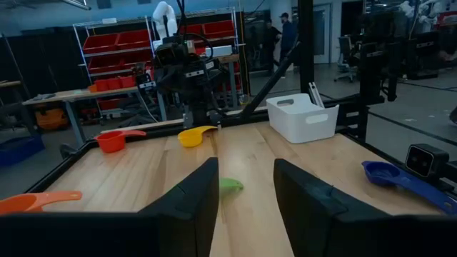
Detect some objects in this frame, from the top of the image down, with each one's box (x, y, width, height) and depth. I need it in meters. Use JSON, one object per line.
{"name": "red storage bin", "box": [203, 20, 32, 19], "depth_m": 3.917}
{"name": "red storage bin", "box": [116, 30, 34, 20], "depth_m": 3.850}
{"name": "red storage bin", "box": [83, 34, 36, 20], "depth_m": 3.765}
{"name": "red storage bin", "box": [121, 50, 31, 19], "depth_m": 3.894}
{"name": "red storage bin", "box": [88, 56, 33, 18], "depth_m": 3.863}
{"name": "red storage bin", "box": [106, 78, 16, 12], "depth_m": 2.762}
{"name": "red storage bin", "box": [95, 79, 14, 12], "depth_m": 2.753}
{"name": "white plastic basket", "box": [266, 94, 73, 49], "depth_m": 0.550}
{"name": "red storage bin", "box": [98, 99, 24, 11], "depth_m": 4.037}
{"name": "red measuring scoop", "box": [95, 130, 51, 23], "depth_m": 0.664}
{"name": "blue plastic bin", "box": [0, 136, 45, 30], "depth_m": 2.945}
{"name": "blue measuring scoop", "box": [362, 161, 95, 54], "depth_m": 0.398}
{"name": "orange measuring scoop", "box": [0, 191, 82, 24], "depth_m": 0.382}

